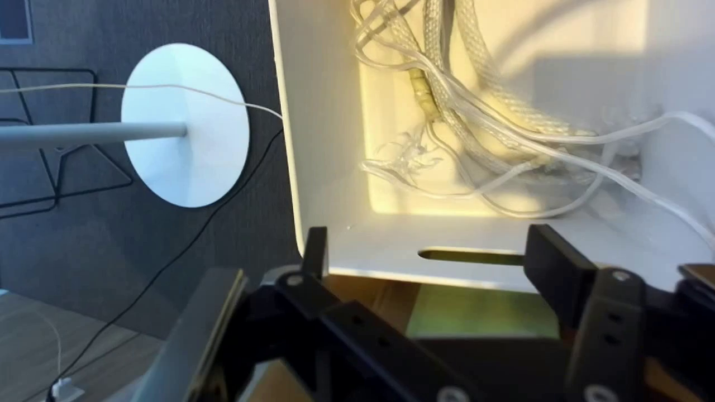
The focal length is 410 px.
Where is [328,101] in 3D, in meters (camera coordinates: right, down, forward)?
(-0.028, -0.097, 0.400)

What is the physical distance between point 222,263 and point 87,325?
0.76m

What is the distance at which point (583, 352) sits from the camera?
81mm

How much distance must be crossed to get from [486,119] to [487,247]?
0.13m

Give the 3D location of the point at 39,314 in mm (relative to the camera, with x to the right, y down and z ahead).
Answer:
(-1416, 507, 1831)

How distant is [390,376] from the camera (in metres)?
0.08

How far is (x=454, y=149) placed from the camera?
1.432 feet

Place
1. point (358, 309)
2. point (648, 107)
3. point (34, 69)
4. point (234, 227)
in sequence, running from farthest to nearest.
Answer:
point (34, 69) → point (234, 227) → point (648, 107) → point (358, 309)

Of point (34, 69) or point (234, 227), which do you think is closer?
point (234, 227)

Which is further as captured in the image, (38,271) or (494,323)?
(38,271)

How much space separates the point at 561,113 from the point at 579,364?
1.205ft

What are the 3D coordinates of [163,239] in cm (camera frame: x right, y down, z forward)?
(-73.4, 14.7, 155.7)

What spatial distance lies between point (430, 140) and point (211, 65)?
3.680 ft

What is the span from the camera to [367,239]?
0.40 m

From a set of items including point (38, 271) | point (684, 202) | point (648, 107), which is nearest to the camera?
point (684, 202)

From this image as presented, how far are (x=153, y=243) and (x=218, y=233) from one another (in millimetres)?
327

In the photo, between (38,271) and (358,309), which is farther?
(38,271)

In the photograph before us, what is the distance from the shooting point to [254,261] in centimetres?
140.9

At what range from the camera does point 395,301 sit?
1.196ft

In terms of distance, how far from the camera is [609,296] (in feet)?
0.34

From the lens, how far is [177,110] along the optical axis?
1.42m

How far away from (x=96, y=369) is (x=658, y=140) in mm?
1754

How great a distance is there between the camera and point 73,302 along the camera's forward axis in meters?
1.83
